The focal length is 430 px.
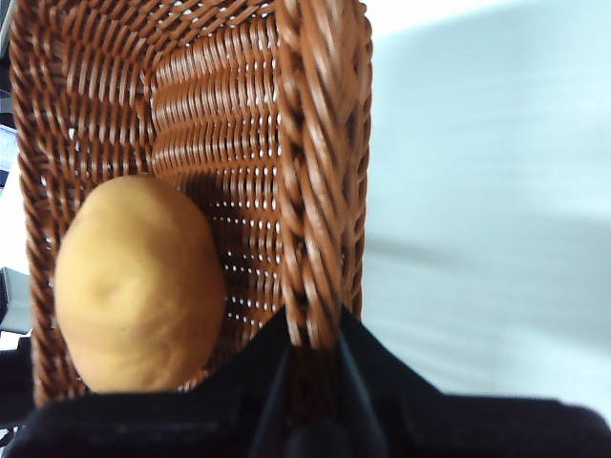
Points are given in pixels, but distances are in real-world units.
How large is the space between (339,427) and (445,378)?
211 millimetres

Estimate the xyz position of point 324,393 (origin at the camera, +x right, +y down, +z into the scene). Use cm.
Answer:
(0.3, 4.0, 10.4)

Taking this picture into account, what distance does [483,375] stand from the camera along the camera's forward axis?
26.2 cm

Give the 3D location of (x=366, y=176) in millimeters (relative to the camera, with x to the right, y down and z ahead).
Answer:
(16, -16, 131)

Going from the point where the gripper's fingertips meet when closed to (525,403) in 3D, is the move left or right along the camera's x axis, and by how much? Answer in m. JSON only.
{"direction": "right", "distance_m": 0.027}

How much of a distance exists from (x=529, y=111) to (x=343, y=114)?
22.8 cm

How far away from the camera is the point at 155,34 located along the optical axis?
21.5cm

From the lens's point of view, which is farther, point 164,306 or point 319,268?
point 164,306

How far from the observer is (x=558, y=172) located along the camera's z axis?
26.5 centimetres

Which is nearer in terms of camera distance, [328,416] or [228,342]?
[328,416]

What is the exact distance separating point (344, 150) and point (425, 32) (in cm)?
29.1

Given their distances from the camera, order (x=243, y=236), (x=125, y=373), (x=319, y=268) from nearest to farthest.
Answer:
(x=319, y=268)
(x=125, y=373)
(x=243, y=236)

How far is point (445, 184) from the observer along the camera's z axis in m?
0.31

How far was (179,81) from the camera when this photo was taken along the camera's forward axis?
21.7 cm

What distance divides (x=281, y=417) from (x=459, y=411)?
48mm

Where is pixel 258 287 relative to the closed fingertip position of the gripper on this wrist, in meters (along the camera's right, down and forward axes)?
(-0.025, -0.004, 0.064)

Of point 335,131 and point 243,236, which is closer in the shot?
point 335,131

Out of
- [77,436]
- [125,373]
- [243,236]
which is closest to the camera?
[77,436]

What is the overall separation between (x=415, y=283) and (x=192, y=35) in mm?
207

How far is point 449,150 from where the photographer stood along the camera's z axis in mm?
311

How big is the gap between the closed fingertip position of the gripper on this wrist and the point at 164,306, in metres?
0.06

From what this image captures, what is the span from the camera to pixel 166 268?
15.8 centimetres

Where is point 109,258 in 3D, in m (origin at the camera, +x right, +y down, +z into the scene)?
(-0.071, 0.011, 0.151)

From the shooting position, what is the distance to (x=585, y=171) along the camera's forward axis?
0.841 feet

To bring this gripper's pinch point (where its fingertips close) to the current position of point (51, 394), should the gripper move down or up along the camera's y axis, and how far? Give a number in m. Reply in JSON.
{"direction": "down", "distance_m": 0.051}

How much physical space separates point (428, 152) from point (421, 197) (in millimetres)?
35

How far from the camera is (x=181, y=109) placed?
8.49 inches
